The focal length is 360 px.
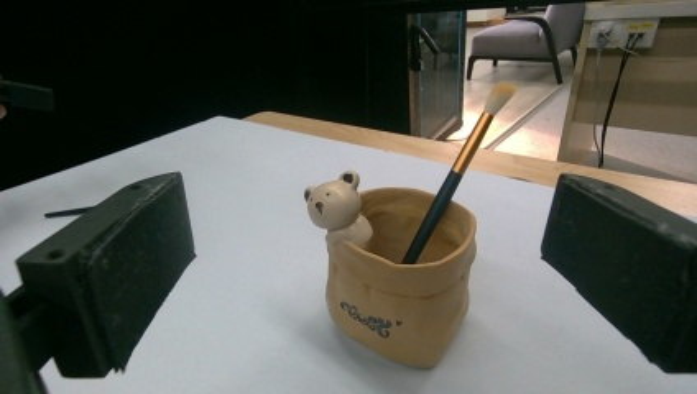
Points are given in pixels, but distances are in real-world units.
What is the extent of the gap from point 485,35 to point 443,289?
3.346 m

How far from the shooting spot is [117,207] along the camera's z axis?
0.071 meters

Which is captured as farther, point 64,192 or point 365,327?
point 64,192

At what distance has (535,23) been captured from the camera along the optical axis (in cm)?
282.9

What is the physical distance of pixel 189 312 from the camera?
0.253m

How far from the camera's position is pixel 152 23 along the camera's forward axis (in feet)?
3.606

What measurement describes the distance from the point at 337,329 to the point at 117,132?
1.133 metres

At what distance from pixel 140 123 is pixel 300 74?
0.722 m

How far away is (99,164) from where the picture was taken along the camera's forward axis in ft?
1.794

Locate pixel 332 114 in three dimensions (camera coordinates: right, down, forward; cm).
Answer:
(-6.3, -38.4, 163.5)

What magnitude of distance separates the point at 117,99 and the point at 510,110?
2286mm

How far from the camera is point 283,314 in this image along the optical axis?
24.2 cm

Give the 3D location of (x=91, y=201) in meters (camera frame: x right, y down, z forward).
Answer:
(-0.314, 0.004, 0.435)

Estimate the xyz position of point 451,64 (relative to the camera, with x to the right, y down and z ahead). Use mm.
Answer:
(547, -698, 1862)

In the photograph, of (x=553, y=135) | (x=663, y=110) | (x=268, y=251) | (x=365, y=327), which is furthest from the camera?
(x=553, y=135)

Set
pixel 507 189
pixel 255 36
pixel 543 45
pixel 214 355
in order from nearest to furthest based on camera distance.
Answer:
pixel 214 355, pixel 507 189, pixel 255 36, pixel 543 45

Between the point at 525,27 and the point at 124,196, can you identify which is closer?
the point at 124,196

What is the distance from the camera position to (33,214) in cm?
42.1

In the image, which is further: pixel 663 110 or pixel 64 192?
pixel 663 110

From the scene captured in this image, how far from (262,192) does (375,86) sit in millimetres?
1207

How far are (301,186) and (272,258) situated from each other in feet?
0.412

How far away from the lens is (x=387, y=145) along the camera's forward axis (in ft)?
1.699

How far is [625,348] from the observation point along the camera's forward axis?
191mm
